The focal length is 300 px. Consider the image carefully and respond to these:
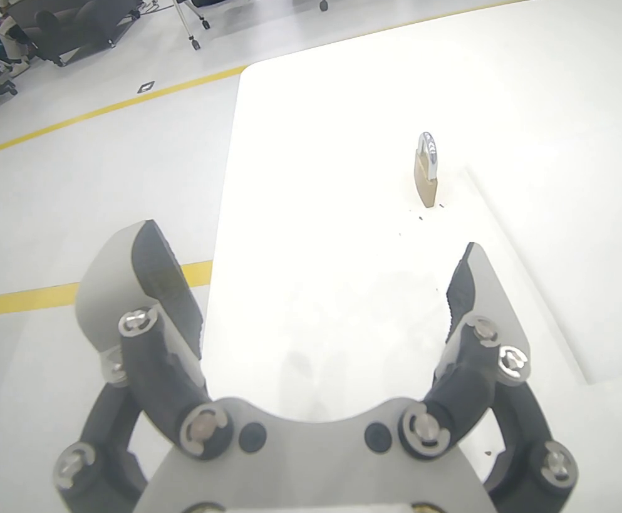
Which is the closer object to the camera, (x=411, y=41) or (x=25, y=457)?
(x=411, y=41)

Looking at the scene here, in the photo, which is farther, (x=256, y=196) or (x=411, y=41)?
(x=411, y=41)

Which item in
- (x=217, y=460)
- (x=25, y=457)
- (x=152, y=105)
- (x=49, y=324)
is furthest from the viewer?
(x=152, y=105)

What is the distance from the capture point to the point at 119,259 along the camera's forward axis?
0.10m

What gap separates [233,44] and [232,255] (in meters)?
2.42

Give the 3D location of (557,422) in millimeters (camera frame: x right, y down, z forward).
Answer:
(157, 107, 185)

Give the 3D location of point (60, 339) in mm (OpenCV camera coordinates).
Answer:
(-922, 308, 1112)

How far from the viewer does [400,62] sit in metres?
0.39

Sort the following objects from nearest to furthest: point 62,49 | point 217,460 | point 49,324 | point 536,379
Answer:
point 217,460 → point 536,379 → point 49,324 → point 62,49

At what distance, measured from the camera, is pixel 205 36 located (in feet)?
7.48

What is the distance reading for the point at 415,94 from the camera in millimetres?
349

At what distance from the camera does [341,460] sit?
0.06 m

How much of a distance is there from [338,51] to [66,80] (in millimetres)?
3362

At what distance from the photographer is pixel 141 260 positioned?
9.9 centimetres

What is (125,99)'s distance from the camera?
2020mm

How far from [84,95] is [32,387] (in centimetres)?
227.6

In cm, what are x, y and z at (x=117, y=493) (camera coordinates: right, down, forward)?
(-4.2, 5.2, 6.6)

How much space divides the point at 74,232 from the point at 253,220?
59.95 inches

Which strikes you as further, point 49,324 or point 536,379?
point 49,324

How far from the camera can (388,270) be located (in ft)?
0.84

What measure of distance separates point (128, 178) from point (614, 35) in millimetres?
1811

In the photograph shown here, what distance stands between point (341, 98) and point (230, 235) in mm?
234

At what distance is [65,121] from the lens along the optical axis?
6.826ft
